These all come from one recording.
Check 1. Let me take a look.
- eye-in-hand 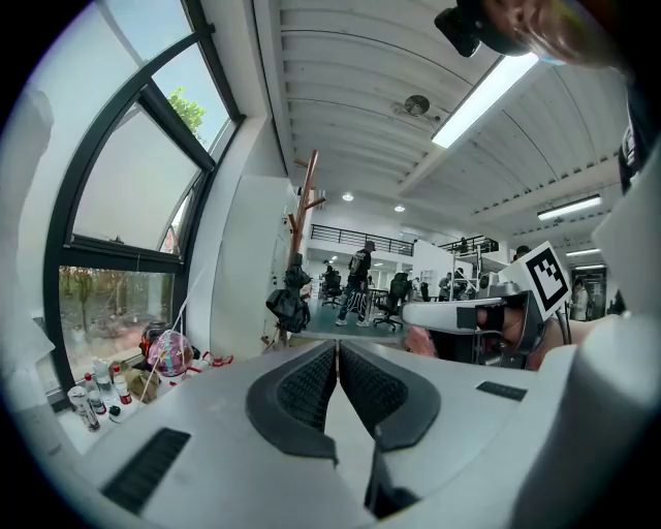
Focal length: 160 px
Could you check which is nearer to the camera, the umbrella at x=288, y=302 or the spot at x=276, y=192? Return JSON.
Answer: {"value": "umbrella at x=288, y=302"}
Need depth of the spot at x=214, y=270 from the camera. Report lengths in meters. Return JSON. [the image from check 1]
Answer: {"value_m": 0.97}
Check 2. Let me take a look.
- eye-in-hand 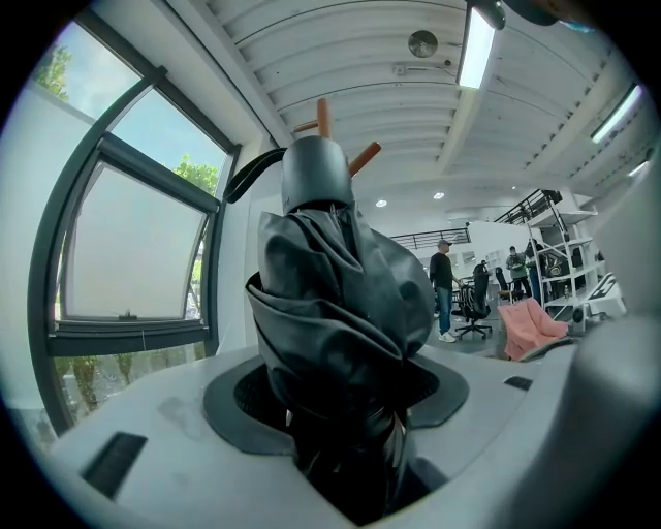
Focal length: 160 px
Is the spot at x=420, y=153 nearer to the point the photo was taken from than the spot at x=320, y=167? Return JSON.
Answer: {"value": false}
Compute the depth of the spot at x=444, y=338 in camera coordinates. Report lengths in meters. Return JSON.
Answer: {"value_m": 2.10}
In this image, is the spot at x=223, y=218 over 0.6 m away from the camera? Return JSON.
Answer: {"value": true}
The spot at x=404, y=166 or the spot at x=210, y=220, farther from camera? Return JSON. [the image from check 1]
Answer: {"value": "spot at x=404, y=166"}
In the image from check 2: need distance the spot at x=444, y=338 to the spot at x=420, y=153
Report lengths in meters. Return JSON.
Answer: {"value_m": 2.80}
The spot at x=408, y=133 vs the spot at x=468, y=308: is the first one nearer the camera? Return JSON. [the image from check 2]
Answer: {"value": true}
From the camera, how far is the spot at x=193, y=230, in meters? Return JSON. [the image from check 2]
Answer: {"value_m": 0.84}
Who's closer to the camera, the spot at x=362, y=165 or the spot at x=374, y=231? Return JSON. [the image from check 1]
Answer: {"value": "spot at x=362, y=165"}
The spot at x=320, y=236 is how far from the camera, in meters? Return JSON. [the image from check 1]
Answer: {"value_m": 4.74}
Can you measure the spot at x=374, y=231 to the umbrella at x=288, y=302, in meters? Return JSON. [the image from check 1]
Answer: {"value_m": 4.75}
